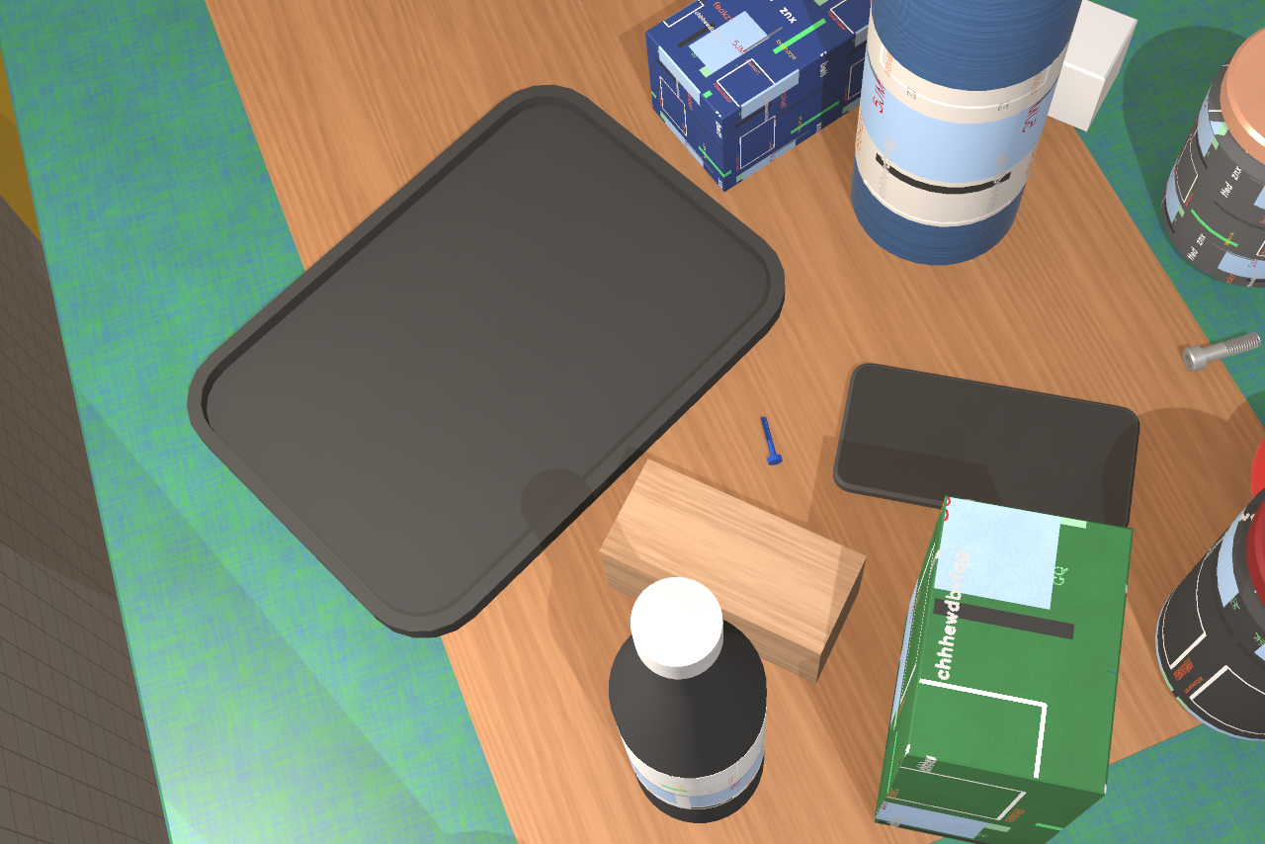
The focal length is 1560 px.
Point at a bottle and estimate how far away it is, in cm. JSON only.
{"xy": [690, 703], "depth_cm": 54.6}
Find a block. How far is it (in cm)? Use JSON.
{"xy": [738, 563], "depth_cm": 69.6}
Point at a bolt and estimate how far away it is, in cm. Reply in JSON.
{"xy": [774, 456], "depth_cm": 76.6}
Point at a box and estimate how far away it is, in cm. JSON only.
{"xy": [1006, 676], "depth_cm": 56.2}
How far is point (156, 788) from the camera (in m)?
1.095
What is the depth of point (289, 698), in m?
0.746
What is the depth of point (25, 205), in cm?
165.7
